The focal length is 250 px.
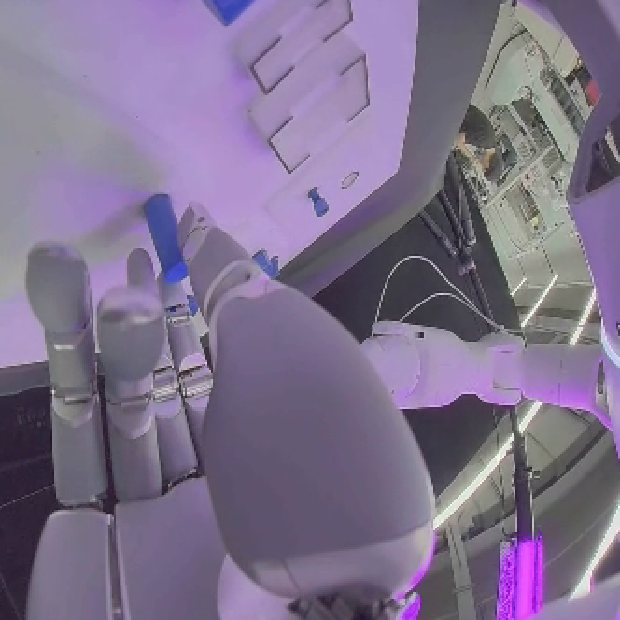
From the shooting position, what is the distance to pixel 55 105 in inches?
1.91

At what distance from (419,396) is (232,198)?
0.351 m

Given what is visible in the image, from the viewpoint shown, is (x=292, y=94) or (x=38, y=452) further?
(x=38, y=452)

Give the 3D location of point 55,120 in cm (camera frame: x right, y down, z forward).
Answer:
(-9.3, -6.3, 5.2)

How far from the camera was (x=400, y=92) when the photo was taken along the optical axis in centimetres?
18.6

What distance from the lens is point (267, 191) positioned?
19.3cm

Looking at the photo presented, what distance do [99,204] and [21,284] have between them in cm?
7.2

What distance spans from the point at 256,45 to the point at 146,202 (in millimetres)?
93

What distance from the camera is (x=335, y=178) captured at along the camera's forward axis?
0.779 feet

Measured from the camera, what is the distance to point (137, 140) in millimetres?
89

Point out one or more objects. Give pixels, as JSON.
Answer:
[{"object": "board", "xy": [30, 137]}]

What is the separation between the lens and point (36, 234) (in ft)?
0.244

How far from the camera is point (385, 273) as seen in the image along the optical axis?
31.14 inches

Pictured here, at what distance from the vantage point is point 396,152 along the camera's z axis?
280 millimetres

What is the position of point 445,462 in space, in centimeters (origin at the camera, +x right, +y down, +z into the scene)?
(62.7, 51.7, 98.2)

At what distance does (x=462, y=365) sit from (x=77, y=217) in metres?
0.514

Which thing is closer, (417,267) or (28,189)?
(28,189)

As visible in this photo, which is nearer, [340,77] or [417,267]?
[340,77]
